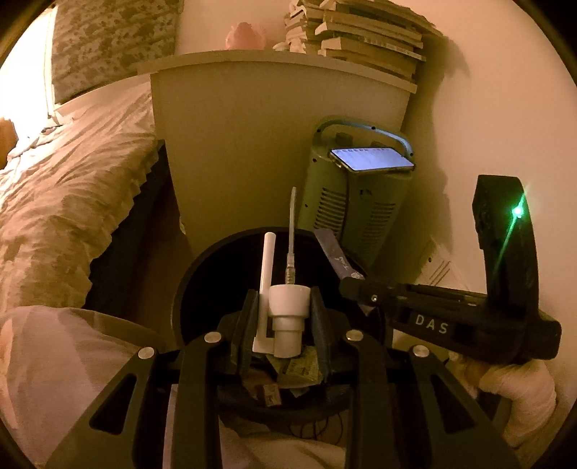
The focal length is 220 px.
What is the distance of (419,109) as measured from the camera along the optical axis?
0.395m

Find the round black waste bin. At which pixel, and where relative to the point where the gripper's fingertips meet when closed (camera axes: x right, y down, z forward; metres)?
(188, 289), offset (-0.120, 0.026, 0.126)

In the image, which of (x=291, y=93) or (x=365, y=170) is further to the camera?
(x=291, y=93)

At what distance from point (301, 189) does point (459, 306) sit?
0.491 m

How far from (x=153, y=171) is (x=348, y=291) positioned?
3.173 ft

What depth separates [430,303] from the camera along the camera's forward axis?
0.092 m

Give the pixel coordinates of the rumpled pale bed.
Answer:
(72,173)

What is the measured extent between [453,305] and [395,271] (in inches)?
21.70

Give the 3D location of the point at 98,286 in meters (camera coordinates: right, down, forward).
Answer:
(-0.478, 0.117, 0.417)

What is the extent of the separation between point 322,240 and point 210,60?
1.227 feet

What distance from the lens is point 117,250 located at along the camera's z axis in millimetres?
549

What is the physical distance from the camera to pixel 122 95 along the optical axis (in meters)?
0.923

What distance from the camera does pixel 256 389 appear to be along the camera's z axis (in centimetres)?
36.2

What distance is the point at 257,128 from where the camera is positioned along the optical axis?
41.6 cm

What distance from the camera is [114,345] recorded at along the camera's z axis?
14.5 cm

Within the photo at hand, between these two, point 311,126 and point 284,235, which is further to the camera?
point 311,126

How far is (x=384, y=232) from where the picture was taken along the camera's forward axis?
17.11 inches

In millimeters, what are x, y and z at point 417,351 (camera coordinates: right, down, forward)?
(48, 40, 63)
